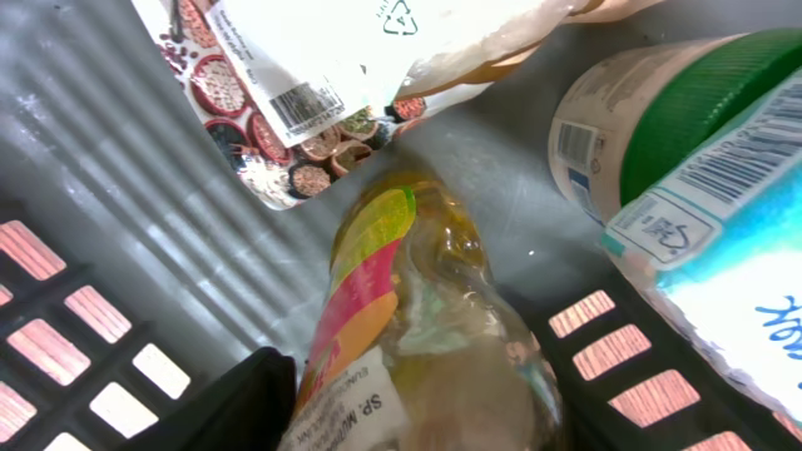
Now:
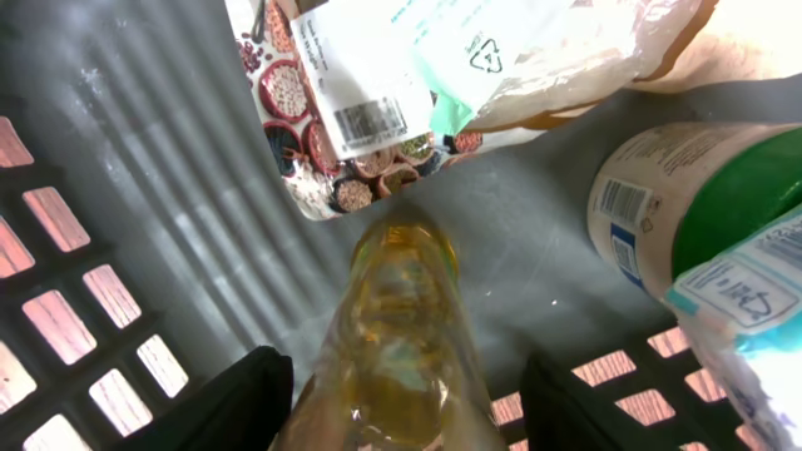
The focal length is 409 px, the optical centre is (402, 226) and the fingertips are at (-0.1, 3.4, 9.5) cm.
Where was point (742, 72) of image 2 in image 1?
out of view
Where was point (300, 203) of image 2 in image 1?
[261, 196]
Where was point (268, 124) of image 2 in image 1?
[209, 123]
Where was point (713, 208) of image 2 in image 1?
[650, 140]
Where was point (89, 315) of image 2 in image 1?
[78, 336]
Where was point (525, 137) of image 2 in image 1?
[471, 92]
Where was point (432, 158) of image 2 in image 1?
[379, 130]
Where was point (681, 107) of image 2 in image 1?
[630, 33]
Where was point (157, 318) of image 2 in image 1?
[148, 328]
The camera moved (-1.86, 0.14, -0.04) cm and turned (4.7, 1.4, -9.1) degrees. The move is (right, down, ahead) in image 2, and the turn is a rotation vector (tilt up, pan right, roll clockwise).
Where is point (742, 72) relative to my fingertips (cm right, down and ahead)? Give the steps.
Match in image 1: out of view, so can't triangulate
Estimated depth ≈ 14.4 cm
Right of the camera ≈ 12.2 cm
Down from the camera ≈ -5.5 cm
From the fingertips = (right, down, depth) - fingertips = (12.2, -5.5, 14.4) - (-0.1, 3.4, 9.5) = (12.3, -8.9, 4.9) cm
If I closed now, would that point be between the fingertips? no
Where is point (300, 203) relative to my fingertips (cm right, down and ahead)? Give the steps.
Match in image 1: (261, 196)
Lens distortion: small
With the camera's turn undone = (261, 196) rotated by (-4.7, -1.4, 9.1) degrees = (254, 207)
Shift in x = 254 - 300 = -46 px
Pixels from centre = 254 - 402 = -148 px
Depth = (focal length · move right - pixels from centre · move ahead) / shift = (409 · (-1.86) - (-148) · (-0.04)) / (-46) = (-760.74 - 5.92) / (-46) = -766.66 / (-46) = 16.7 cm
Right of the camera = (x - centre x) · depth / focal length = (300 - 402) · 16.7 / 409 = -4.2 cm
Down from the camera = (y - centre y) · depth / focal length = (203 - 226) · 16.7 / 409 = -0.9 cm
From the fingertips = (right, down, depth) - fingertips = (-4.2, -0.9, 16.7) - (-0.1, 3.4, 9.5) = (-4.1, -4.3, 7.2) cm
If I closed now, would that point be between the fingertips? no
